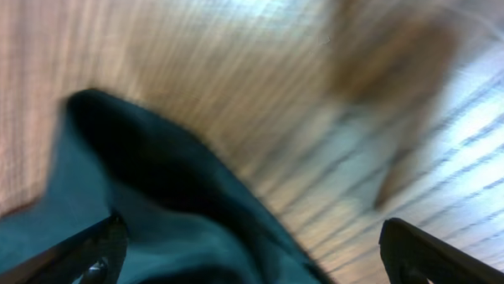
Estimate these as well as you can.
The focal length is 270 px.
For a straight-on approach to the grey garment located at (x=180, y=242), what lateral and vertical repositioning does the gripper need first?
Left 35 mm, down 31 mm

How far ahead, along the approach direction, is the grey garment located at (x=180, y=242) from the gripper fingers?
24 mm

